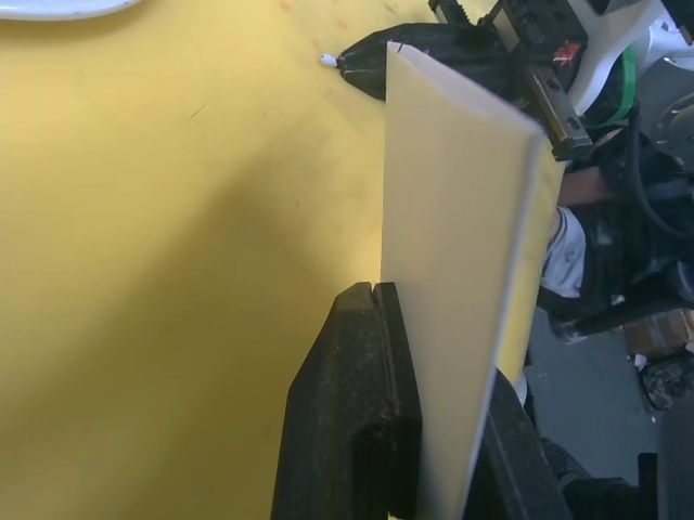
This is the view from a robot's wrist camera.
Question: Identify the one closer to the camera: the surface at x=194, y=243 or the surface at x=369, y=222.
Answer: The surface at x=194, y=243

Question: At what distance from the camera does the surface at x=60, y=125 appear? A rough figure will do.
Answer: Approx. 10 centimetres

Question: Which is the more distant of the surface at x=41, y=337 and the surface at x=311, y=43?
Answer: The surface at x=311, y=43

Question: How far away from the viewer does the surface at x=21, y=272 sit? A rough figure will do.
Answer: Approx. 9 centimetres

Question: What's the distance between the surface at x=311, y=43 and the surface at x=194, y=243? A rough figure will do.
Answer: Approx. 11 centimetres

